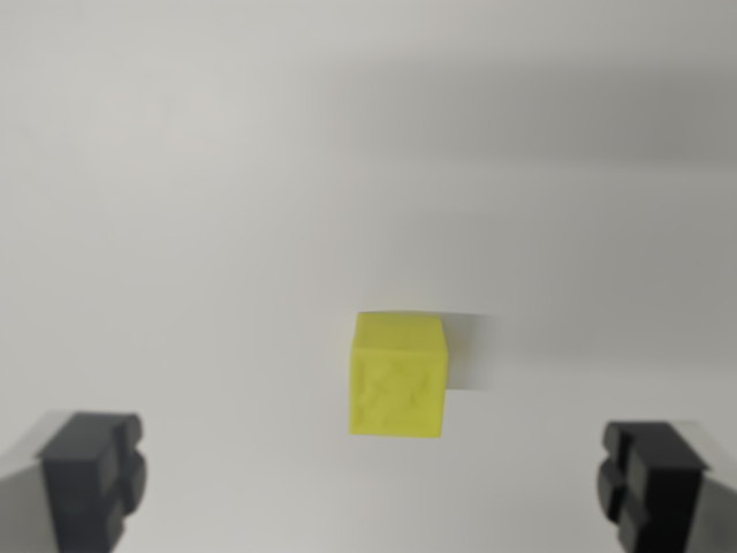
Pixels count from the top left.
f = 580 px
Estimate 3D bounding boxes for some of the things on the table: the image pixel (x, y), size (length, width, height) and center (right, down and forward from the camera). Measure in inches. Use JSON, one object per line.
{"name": "yellow cube", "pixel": [400, 361], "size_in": [2.2, 2.1, 2.2], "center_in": [0.7, 2.2, 14.0]}

